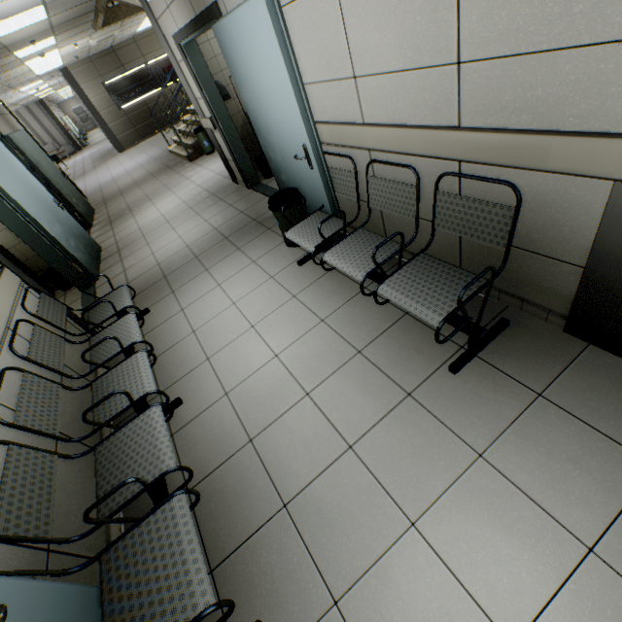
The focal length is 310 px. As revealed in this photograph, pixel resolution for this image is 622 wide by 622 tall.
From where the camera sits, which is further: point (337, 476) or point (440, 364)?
point (440, 364)

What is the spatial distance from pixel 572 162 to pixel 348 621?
2.25 meters

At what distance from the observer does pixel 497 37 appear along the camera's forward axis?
4.42ft

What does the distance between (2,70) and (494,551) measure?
525 inches

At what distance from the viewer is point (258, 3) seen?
2113mm

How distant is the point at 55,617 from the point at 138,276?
4.13 m

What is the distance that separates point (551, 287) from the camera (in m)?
1.87

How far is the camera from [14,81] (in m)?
10.2

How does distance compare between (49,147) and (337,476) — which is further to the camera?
(49,147)

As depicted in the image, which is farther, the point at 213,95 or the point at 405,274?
the point at 213,95

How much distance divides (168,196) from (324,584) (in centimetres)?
743

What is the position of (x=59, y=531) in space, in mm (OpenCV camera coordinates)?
(-1348, 1181, 1669)

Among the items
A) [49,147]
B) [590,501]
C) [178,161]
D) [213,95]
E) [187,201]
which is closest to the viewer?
[590,501]

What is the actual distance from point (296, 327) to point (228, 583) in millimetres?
1746

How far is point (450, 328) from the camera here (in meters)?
2.24

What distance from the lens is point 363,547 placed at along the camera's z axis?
1.55m

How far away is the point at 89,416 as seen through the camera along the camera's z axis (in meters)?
2.56

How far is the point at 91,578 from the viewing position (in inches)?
65.0

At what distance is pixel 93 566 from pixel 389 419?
6.06 feet

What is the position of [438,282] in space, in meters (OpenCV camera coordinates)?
(0.80, -0.18, 1.95)

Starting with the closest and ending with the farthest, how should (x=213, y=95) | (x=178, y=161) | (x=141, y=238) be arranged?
(x=213, y=95) < (x=141, y=238) < (x=178, y=161)

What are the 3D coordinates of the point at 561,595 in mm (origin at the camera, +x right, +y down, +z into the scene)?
(996, 1132, 1238)

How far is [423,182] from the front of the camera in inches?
86.0
